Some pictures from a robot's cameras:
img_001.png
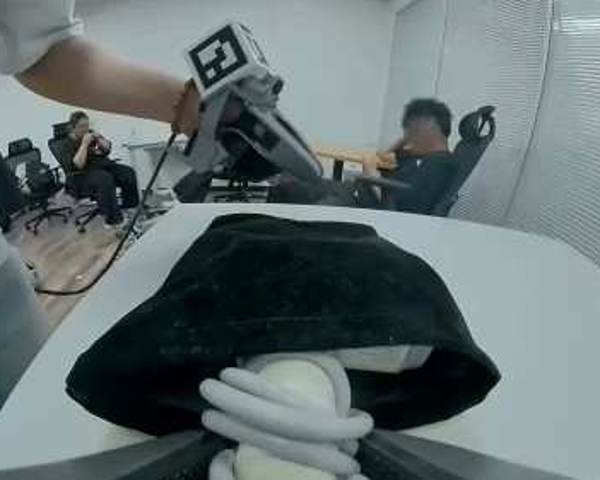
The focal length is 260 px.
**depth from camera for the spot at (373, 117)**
It's about 3004 millimetres away.

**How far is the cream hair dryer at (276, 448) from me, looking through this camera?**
The cream hair dryer at (276, 448) sits about 62 millimetres away.

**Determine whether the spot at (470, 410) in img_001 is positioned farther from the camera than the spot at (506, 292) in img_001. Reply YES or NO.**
NO

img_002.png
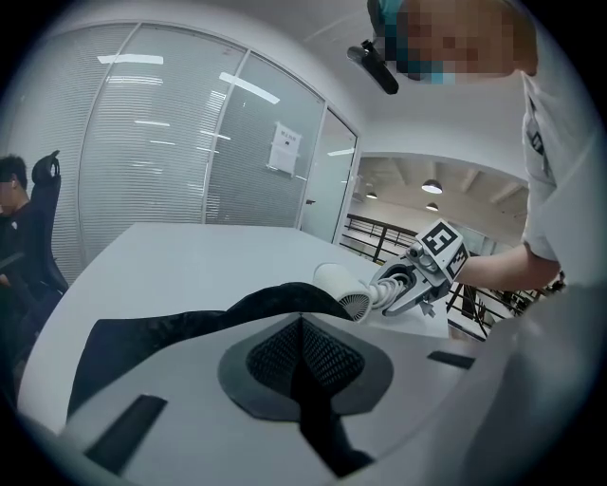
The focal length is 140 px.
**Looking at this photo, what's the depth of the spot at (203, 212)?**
Estimated at 1019 millimetres.

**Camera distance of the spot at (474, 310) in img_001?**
Somewhere near 248 millimetres.

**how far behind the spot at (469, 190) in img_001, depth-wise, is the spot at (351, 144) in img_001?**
Approximately 1621 millimetres.

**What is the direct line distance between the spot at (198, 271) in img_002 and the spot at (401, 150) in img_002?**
Best guess: 2555 millimetres.

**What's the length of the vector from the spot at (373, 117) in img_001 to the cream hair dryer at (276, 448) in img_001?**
3425 millimetres or so.

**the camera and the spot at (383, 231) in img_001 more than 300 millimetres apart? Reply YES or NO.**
YES

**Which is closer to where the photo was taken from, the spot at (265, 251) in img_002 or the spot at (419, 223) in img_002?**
It looks like the spot at (265, 251) in img_002 is nearer.

